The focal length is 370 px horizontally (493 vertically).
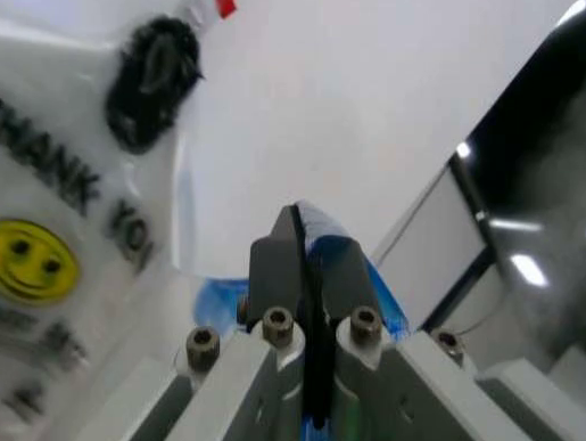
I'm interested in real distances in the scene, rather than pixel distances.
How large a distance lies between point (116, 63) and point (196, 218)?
7.96 inches

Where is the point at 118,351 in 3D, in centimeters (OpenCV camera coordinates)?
(-21.7, 12.2, 44.3)

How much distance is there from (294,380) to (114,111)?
0.362 meters

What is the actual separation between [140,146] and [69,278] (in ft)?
0.470

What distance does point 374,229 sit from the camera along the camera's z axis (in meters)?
0.752

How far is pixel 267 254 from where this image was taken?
116 millimetres

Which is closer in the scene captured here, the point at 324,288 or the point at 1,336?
the point at 324,288

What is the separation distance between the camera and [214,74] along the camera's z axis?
457 mm

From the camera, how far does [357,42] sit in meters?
0.559

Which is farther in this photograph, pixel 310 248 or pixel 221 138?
pixel 221 138

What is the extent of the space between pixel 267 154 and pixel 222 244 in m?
0.125

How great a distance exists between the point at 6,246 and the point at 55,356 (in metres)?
0.133

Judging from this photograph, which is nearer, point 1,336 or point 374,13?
point 1,336

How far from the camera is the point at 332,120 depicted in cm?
58.7

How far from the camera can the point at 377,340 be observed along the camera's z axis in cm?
8.9

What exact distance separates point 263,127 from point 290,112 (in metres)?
0.045

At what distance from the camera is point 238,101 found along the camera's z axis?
489mm

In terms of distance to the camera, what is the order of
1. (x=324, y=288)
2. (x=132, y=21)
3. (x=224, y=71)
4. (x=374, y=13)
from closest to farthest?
(x=324, y=288) → (x=132, y=21) → (x=224, y=71) → (x=374, y=13)

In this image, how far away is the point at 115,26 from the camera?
378mm

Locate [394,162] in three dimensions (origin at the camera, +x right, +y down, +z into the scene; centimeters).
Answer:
(18.8, -8.1, 70.4)

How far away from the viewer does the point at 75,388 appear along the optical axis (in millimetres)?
446

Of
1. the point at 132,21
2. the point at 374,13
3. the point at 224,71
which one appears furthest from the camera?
the point at 374,13

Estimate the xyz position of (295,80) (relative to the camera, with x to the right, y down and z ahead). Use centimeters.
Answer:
(0.3, -14.8, 52.3)
